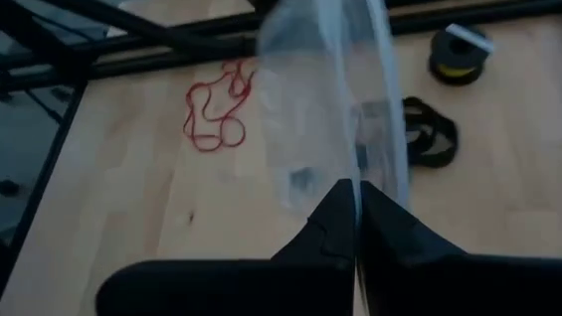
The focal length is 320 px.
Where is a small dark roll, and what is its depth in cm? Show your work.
Position in the image: (458, 58)
Opposite edges: (444, 83), (469, 27)
Span in the image = √((469 − 444)² + (83 − 27)²) = 61 px
Real span ≈ 7.1 cm
Depth = focal length × real span / span in the image = 320 × 7.1 / 61 = 37.2 cm
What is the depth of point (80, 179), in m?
0.45
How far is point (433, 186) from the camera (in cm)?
34.9
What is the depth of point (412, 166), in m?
0.36
